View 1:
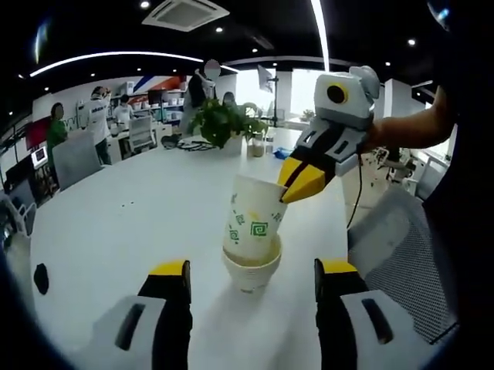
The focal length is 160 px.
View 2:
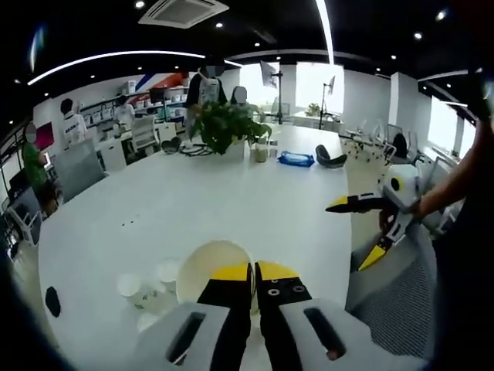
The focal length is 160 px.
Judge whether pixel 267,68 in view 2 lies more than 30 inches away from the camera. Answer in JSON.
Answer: {"estimate": true}
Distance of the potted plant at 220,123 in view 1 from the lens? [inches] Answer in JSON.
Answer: {"estimate_in": 27.7}
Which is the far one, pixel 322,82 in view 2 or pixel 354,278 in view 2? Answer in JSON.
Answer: {"estimate": "pixel 322,82 in view 2"}
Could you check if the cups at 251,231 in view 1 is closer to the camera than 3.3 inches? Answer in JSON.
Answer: {"estimate": false}
